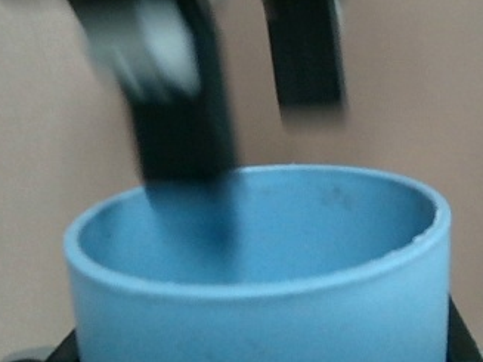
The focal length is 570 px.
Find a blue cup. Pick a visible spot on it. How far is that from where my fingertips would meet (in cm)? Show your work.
Where the fingertips would meet: pixel (278, 327), depth ≈ 16.4 cm
Blue cup: pixel (262, 308), depth ≈ 8.8 cm
Forward = object depth − fingertip depth = 8.8 − 16.4 = -7.6 cm
Right of the fingertips ≈ 0.2 cm
Down from the fingertips ≈ -3.2 cm
Total distance = √(forward² + right² + down²) = √((-7.6)² + 0.2² + (-3.2)²) = 8.2 cm
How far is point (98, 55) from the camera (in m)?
0.121
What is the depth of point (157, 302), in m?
0.089
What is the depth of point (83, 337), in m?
0.103
